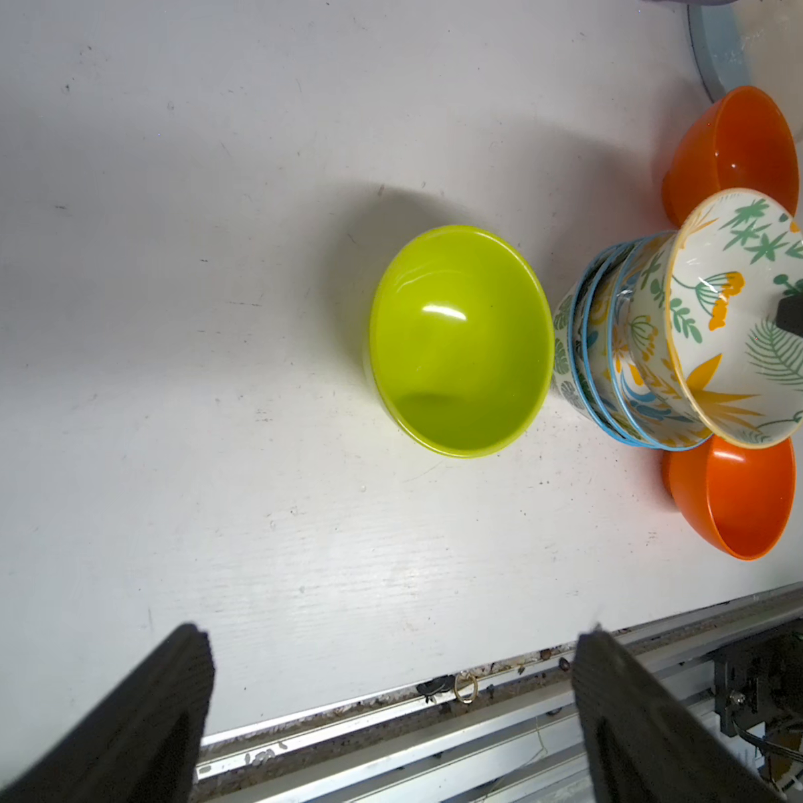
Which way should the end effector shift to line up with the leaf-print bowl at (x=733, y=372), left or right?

right

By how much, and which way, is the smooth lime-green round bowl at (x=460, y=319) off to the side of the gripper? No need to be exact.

right: 38 mm

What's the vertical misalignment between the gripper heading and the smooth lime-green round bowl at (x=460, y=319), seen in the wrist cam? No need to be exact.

up: 3 mm

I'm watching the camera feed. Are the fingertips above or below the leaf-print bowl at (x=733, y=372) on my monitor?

below

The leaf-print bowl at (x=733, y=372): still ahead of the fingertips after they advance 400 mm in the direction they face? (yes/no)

no

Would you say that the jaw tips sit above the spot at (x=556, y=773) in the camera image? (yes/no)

yes

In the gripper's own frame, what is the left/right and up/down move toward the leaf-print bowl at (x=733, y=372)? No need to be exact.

right: 198 mm, down: 22 mm

